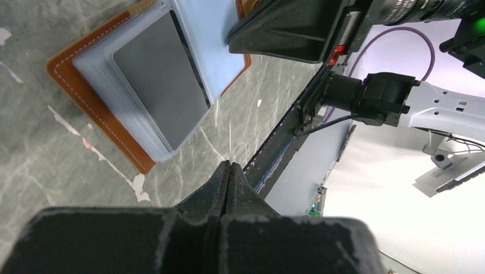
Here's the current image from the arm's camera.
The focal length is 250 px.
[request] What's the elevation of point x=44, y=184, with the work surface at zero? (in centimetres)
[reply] It's 0.0 cm up.
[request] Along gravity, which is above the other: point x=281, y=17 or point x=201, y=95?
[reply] It's point x=281, y=17.
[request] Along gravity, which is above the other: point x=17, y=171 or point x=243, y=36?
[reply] It's point x=243, y=36.
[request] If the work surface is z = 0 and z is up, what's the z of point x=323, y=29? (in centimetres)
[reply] Its height is 8.0 cm.
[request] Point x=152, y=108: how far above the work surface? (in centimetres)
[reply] It's 2.2 cm up.
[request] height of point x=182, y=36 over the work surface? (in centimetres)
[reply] It's 1.6 cm up.
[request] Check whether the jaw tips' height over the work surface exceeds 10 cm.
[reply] Nope.
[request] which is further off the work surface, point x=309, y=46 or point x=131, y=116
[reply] It's point x=309, y=46.
